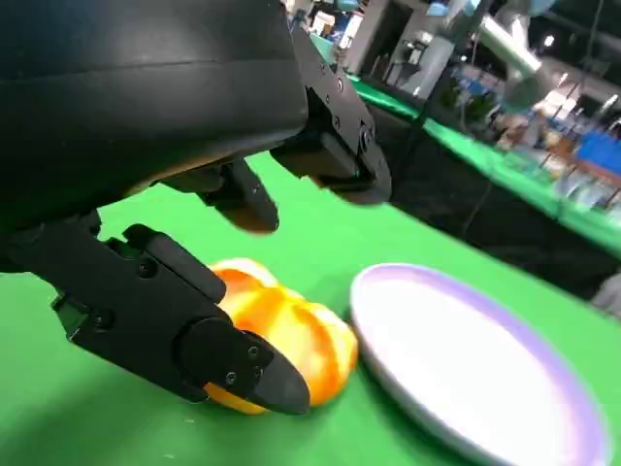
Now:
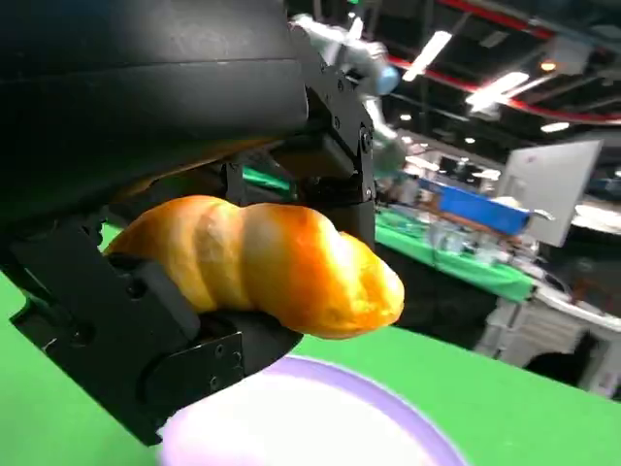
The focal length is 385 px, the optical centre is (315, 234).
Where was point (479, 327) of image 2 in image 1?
[592, 288]
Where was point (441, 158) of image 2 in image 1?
[584, 94]
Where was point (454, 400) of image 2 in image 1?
[568, 343]
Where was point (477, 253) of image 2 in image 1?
[610, 209]
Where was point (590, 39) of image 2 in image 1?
out of view
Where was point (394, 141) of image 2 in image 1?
[537, 71]
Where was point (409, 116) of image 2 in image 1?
[552, 40]
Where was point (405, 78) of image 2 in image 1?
out of view
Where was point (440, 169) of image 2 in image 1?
[579, 108]
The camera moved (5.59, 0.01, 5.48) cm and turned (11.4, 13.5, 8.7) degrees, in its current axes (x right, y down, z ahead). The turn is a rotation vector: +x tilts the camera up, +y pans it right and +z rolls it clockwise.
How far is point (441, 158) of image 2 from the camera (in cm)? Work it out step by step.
Match in image 1: (584, 94)
Lens distortion: small
With the camera's turn undone = (584, 94) rotated by (-11.4, -13.5, -8.7) degrees = (442, 160)
Disparity in y = 160 - 158 = 2 px, too small to triangulate
Depth by eye: about 568.2 cm
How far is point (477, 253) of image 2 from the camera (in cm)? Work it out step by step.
Match in image 1: (610, 209)
Lens distortion: small
With the camera's turn undone = (610, 209) rotated by (-11.4, -13.5, -8.7) degrees = (485, 252)
Disparity in x = 485 - 477 = 8 px, too small to triangulate
Depth by eye: about 105.2 cm
